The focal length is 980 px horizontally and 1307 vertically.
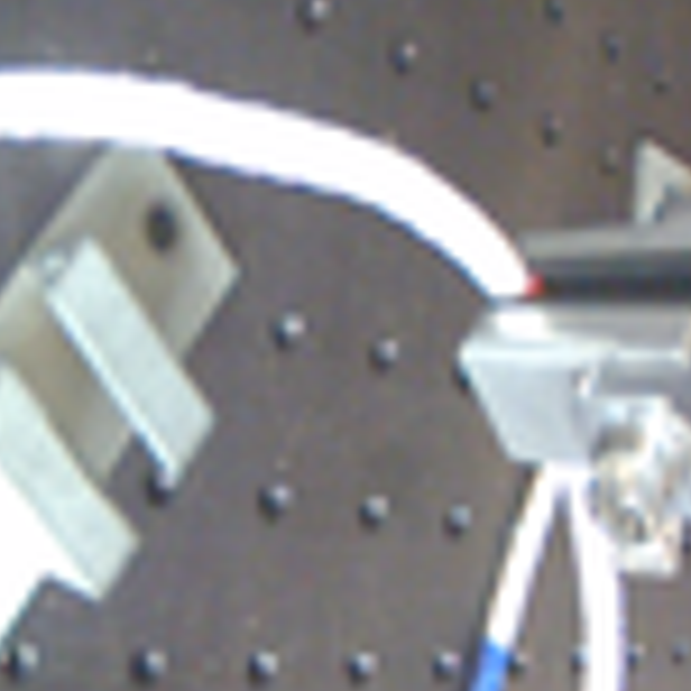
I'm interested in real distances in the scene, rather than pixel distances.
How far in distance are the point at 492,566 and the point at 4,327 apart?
0.127m

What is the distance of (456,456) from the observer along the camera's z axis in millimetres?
226

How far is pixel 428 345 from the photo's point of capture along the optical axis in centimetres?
22.1

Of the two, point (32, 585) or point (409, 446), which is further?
point (409, 446)

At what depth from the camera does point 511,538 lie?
238 millimetres

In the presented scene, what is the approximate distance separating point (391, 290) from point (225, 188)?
4.4 cm

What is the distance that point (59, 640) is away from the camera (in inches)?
6.54

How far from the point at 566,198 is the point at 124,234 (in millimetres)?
127

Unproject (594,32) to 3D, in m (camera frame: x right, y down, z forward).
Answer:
(0.070, -0.066, 0.264)

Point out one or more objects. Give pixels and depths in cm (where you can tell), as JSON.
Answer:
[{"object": "cable", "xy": [142, 133]}, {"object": "fixture", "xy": [23, 465], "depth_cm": 13.5}]

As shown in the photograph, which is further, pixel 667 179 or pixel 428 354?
pixel 667 179

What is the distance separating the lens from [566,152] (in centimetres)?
25.4

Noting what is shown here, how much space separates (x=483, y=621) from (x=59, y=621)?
107mm

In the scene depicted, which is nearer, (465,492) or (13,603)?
(13,603)

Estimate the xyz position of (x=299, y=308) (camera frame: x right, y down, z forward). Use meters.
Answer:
(-0.009, -0.006, 0.200)

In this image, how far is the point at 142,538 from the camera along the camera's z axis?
0.177 meters

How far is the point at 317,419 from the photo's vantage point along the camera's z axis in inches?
7.96

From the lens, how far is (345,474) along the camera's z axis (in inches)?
8.11
